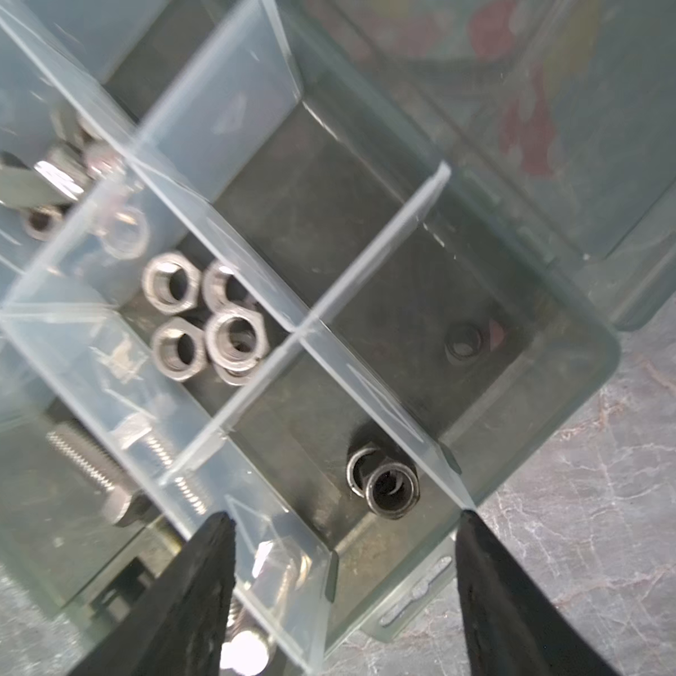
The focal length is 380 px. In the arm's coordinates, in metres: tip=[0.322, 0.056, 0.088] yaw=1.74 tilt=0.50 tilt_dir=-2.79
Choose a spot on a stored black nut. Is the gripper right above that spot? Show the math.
Stored black nut: pixel (381, 475)
Going straight down, the gripper lands at: (356, 458)
Offset right in the image ≈ 0.010 m
Offset up in the image ≈ -0.006 m
Image right, in the arm's axes = (cos(yaw), sin(yaw)) = (cos(1.74), sin(1.74)) = (-0.168, 0.986)
Image up, in the arm's axes = (-sin(yaw), cos(yaw)) = (-0.986, -0.168)
Move = offset right × image right + offset up × image up = 0.010 × (-0.168, 0.986) + (-0.006) × (-0.986, -0.168) = (0.004, 0.011) m
New position = tip + move = (0.322, 0.056) + (0.004, 0.011) = (0.326, 0.067) m
Distance to move = √(0.004² + 0.011²) = 0.012 m
Lined up (within 0.02 m)? 0.012 < 0.02, so yes
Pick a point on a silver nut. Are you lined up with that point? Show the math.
Silver nut: pixel (168, 263)
Going straight down, the gripper lands at: (356, 458)
Offset right in the image ≈ -0.079 m
Offset up in the image ≈ 0.076 m
Image right, in the arm's axes = (cos(yaw), sin(yaw)) = (cos(1.74), sin(1.74)) = (-0.168, 0.986)
Image up, in the arm's axes = (-sin(yaw), cos(yaw)) = (-0.986, -0.168)
Move = offset right × image right + offset up × image up = -0.079 × (-0.168, 0.986) + 0.076 × (-0.986, -0.168) = (-0.062, -0.091) m
New position = tip + move = (0.322, 0.056) + (-0.062, -0.091) = (0.260, -0.035) m
Distance to move = √((-0.062)² + (-0.091)²) = 0.110 m
Lined up (within 0.02 m)? 0.110 ≥ 0.02, so no
